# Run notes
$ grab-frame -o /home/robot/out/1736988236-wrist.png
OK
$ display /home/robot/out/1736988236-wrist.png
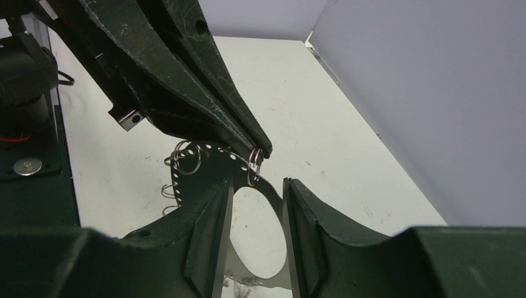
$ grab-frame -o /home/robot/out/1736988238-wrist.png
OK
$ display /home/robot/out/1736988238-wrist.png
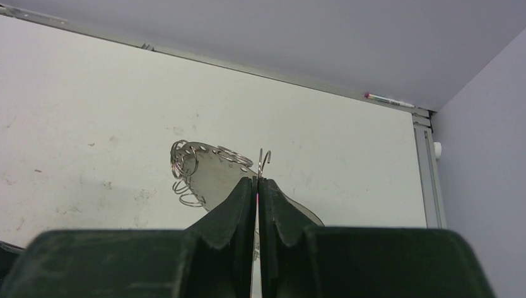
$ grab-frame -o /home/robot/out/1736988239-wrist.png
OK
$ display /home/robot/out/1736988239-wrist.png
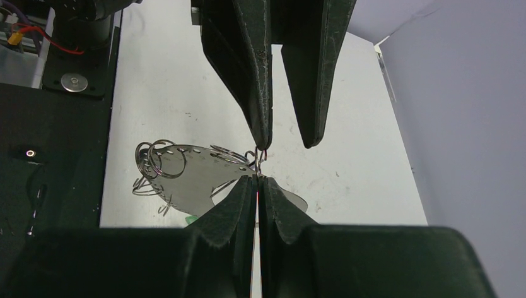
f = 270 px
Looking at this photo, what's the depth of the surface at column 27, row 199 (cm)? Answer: 29.5
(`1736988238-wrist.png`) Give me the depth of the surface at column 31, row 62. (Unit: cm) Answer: 59.8
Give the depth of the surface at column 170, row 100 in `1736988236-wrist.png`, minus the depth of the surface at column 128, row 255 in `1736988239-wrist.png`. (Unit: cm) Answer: 13.6
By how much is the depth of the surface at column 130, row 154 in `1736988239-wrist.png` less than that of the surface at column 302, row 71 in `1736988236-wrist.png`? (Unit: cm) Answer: 45.0
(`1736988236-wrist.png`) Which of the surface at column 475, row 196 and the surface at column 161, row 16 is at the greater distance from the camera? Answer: surface at column 475, row 196
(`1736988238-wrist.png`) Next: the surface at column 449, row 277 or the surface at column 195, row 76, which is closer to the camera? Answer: surface at column 449, row 277
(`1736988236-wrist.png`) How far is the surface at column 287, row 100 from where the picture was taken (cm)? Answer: 70.8
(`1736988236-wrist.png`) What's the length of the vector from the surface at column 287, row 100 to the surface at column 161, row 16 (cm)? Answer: 58.3
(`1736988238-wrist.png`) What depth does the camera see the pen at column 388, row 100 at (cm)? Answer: 69.2
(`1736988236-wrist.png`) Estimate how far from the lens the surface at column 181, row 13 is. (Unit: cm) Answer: 14.0
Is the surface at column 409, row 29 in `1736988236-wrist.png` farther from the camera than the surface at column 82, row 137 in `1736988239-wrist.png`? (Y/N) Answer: Y
